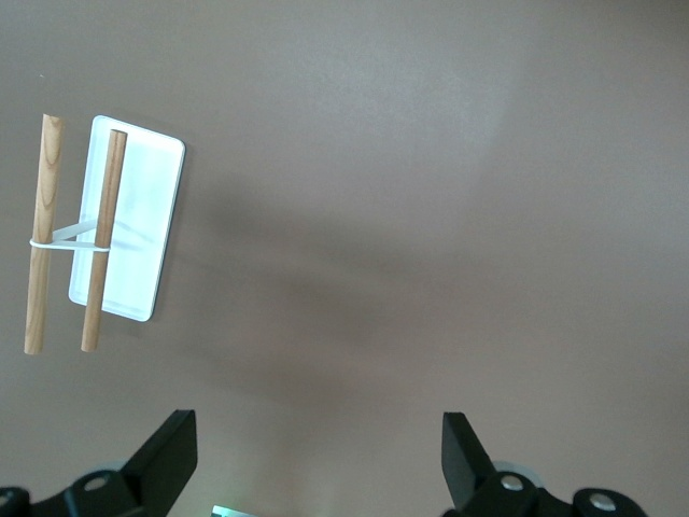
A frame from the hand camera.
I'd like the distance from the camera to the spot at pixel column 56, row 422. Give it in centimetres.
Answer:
approximately 59.2 centimetres
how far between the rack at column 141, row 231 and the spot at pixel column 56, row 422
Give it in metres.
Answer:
approximately 0.325 metres
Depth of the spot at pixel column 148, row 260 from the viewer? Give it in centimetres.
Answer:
approximately 51.9 centimetres
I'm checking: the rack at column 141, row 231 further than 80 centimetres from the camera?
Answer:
no
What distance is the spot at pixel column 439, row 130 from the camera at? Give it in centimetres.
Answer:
approximately 48.3 centimetres
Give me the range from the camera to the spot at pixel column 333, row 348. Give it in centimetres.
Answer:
approximately 55.8 centimetres
